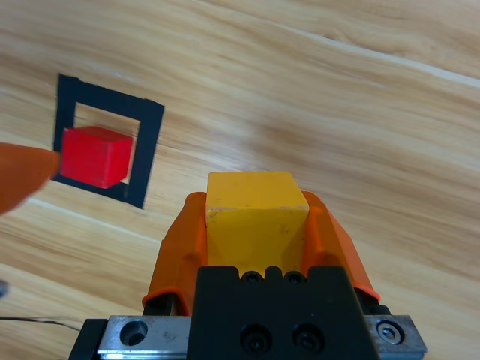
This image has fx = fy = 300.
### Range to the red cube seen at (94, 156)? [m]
around 0.235 meters

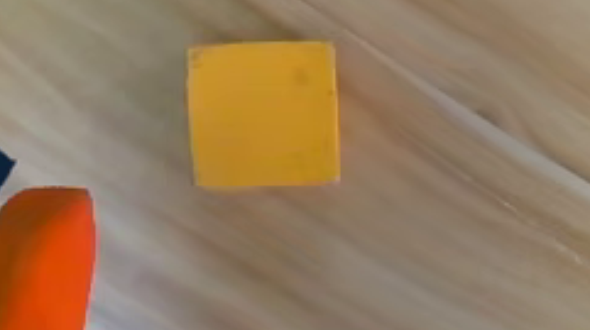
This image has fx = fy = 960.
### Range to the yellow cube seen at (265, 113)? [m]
around 0.259 meters

